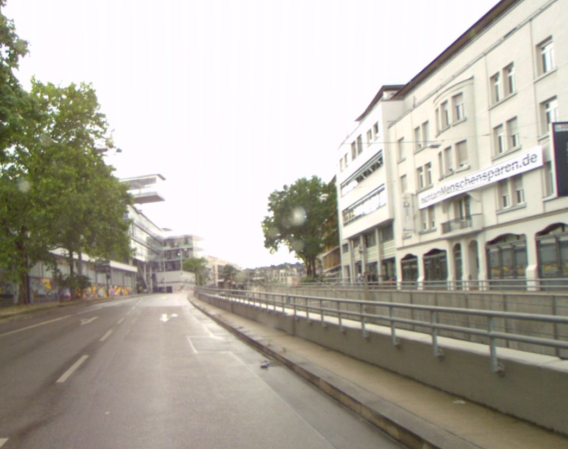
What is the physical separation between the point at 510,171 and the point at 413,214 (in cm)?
1187

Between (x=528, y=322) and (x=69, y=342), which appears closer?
(x=69, y=342)

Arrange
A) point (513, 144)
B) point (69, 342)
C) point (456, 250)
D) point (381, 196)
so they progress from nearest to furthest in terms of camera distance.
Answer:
point (69, 342) < point (513, 144) < point (456, 250) < point (381, 196)

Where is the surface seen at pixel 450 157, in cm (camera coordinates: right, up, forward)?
(1130, 457, 4185)

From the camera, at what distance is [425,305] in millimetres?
22960

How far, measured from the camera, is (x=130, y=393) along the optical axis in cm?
711

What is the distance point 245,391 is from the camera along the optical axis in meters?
7.34

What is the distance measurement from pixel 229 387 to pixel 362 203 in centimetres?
5193

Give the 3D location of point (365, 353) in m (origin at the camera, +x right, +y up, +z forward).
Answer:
(1.18, -2.06, 8.18)

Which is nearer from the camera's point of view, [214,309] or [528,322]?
[528,322]

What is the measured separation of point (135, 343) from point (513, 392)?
405 inches

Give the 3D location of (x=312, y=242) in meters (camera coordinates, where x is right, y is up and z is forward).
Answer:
(3.38, -3.05, 79.49)

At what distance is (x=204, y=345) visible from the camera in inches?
497

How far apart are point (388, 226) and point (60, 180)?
3738cm

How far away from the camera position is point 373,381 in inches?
291

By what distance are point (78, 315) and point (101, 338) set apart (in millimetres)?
12504

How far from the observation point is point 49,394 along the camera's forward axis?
6957 millimetres

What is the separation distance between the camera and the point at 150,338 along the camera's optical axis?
14.2 meters

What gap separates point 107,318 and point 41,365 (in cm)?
1320

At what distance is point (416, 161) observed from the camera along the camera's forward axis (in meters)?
47.5

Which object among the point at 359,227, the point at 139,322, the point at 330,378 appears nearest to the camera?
the point at 330,378

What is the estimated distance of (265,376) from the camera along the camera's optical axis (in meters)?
8.45

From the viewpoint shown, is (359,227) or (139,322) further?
(359,227)
